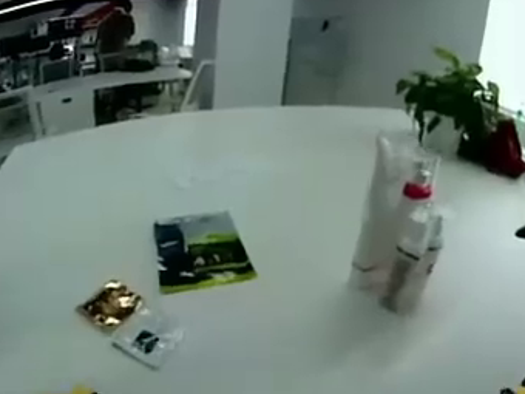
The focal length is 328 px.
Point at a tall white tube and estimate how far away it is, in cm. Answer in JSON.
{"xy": [377, 202], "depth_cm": 33.0}
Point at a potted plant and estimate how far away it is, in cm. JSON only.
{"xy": [456, 99], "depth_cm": 88.4}
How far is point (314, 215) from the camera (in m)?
0.537
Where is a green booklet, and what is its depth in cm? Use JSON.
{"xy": [202, 250], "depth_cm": 42.2}
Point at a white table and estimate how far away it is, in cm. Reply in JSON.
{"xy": [265, 153], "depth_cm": 75.2}
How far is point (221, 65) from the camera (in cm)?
254.0
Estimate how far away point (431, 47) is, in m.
2.270
